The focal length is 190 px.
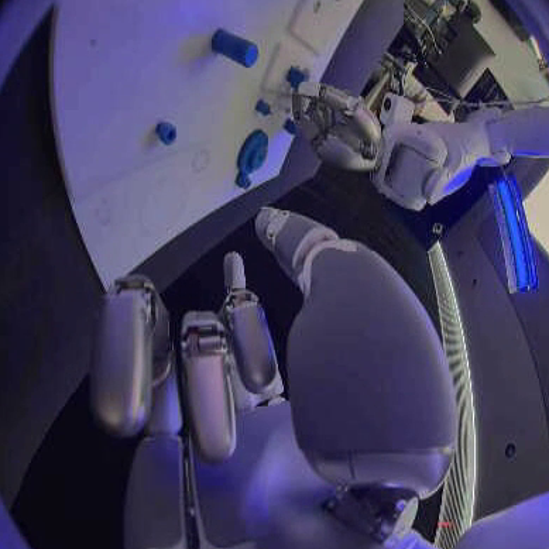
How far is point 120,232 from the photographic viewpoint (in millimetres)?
152

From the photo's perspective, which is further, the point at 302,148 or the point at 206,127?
the point at 302,148

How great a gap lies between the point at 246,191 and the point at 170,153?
0.681 feet

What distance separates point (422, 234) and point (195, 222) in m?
3.168

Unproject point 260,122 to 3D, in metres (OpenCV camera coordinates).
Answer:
(-0.022, -0.177, 0.246)

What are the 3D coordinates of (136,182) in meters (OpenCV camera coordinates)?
(-0.122, -0.067, 0.139)

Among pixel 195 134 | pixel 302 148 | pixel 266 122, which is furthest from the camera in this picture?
pixel 302 148

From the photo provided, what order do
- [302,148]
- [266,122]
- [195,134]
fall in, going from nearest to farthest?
[195,134], [266,122], [302,148]

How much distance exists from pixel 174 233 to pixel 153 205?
0.210ft

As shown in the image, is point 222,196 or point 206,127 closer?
point 206,127

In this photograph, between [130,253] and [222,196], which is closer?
[130,253]

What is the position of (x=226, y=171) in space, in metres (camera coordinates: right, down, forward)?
(-0.069, -0.119, 0.259)

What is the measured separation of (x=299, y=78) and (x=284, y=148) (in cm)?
17.2

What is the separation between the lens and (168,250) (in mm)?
254

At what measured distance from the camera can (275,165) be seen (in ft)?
1.304

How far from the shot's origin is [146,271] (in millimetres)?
226

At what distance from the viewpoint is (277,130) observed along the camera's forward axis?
30.0 centimetres

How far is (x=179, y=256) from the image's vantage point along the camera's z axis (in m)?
0.290

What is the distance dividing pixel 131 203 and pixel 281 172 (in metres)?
0.378

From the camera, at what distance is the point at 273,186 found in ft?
1.556

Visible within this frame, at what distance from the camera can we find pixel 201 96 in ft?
0.447

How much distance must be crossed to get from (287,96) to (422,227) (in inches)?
120.00

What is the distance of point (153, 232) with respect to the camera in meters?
0.197
